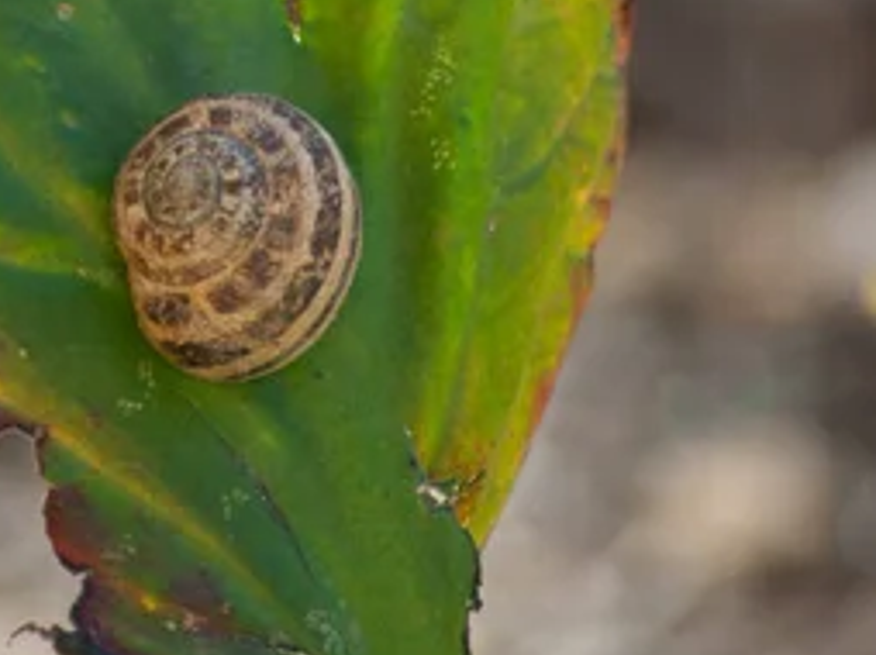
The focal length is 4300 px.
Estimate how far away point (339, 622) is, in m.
0.289
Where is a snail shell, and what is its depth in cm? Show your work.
Pixel: (236, 232)
Endpoints: (229, 377), (243, 94)
Apparent size = sqrt((243 - 229)^2 + (377 - 94)^2) = 283 px
True size ≈ 1.9 cm
Distance = focal length * true size / apparent size = 4300 * 1.9 / 283 = 28.9 cm
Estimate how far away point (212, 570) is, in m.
0.288
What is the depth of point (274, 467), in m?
0.290
